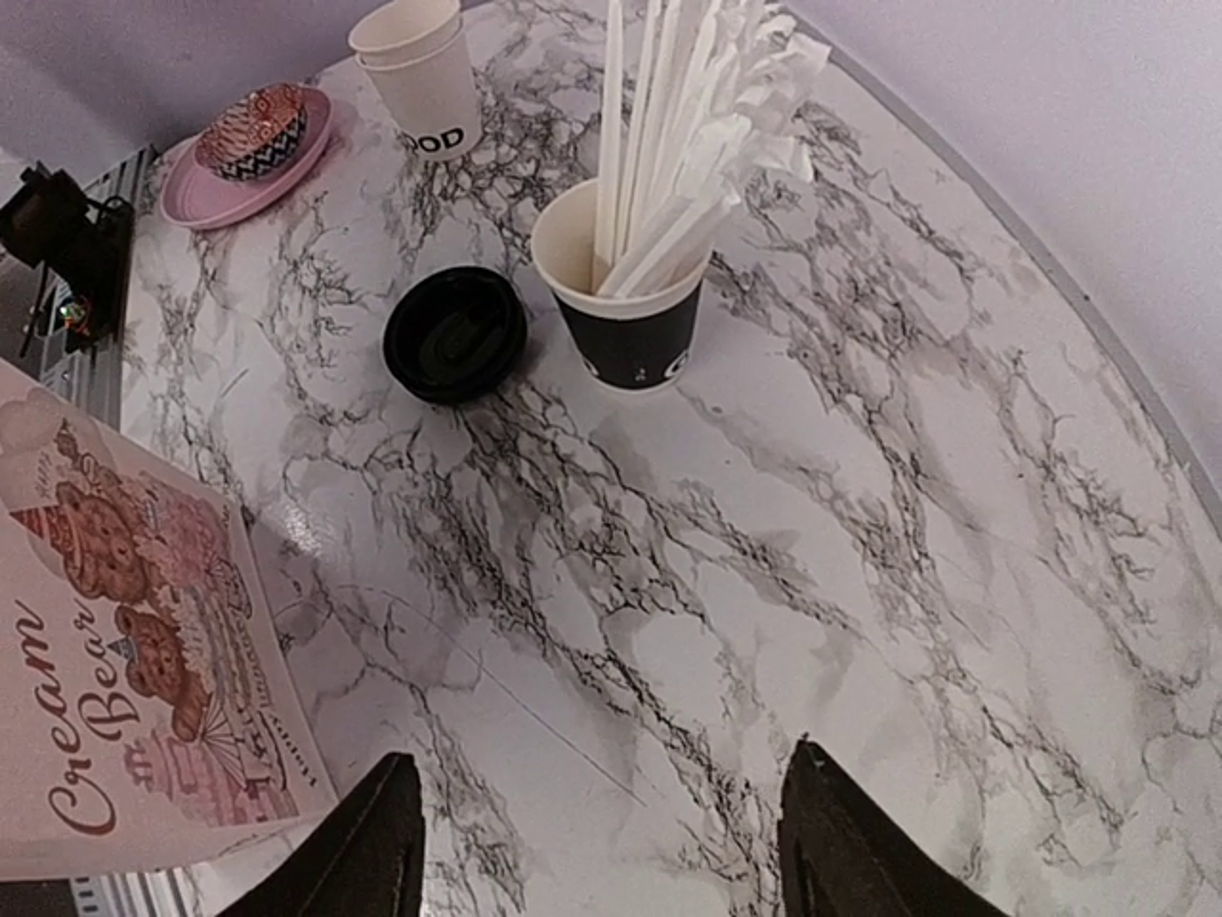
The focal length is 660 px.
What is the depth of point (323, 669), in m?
0.345
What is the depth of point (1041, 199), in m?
0.406
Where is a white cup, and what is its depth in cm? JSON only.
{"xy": [430, 96], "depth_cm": 44.4}
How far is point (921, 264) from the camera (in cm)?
41.0
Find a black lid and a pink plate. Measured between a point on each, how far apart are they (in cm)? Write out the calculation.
Black lid: pixel (455, 333), depth ≈ 41.0 cm
Pink plate: pixel (197, 199), depth ≈ 54.2 cm
Gap in the image plane ≈ 35.4 cm
Depth gap = 54.2 - 41.0 = 13.2 cm
Distance = √(gap in the image plane² + depth gap²) = √(35.4² + 13.2²) = 37.8 cm
